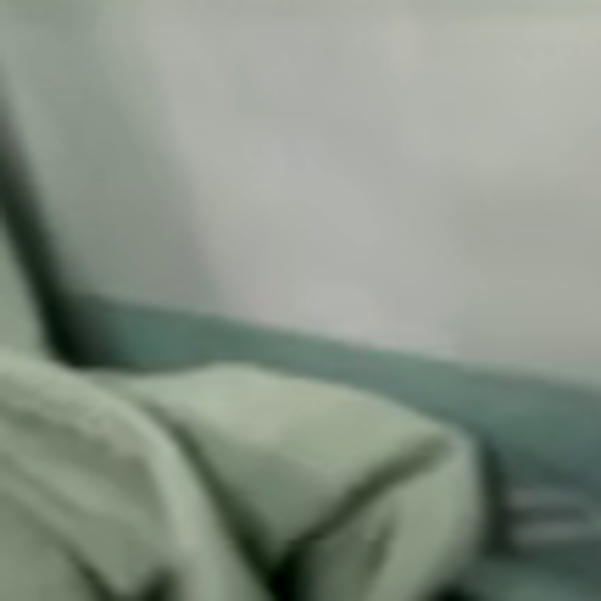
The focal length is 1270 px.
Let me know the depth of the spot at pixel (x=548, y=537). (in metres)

0.152 metres

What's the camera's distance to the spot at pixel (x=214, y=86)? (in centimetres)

15.5 centimetres

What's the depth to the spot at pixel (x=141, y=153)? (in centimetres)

16.8 centimetres

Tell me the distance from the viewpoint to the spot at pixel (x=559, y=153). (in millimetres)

128 millimetres

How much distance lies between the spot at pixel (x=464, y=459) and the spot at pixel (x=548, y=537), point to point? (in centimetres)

1.4 centimetres

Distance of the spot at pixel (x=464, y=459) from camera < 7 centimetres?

no

